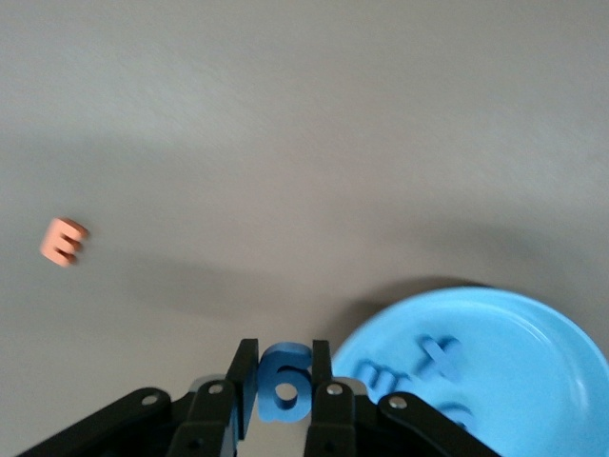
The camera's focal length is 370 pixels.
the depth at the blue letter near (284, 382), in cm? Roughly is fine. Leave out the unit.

15

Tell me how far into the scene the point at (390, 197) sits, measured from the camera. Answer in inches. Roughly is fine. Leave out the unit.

10

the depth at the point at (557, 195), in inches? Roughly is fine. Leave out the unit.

9

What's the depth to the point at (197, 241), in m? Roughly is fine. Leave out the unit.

0.26

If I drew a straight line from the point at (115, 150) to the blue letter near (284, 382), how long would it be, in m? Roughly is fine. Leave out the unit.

0.20

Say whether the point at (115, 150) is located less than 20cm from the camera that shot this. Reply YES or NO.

NO

